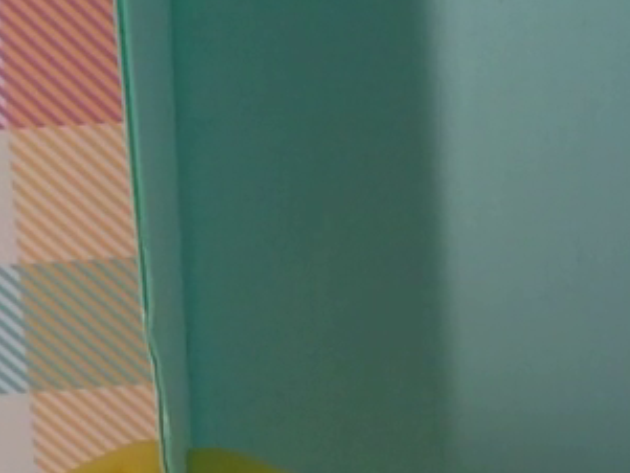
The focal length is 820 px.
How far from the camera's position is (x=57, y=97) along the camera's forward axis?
494 mm

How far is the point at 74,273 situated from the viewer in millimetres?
519

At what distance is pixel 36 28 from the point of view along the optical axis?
48.3 cm

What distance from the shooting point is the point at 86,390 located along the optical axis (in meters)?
0.537

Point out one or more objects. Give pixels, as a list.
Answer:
- upright box wall (461, 97)

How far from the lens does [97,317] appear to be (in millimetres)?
528
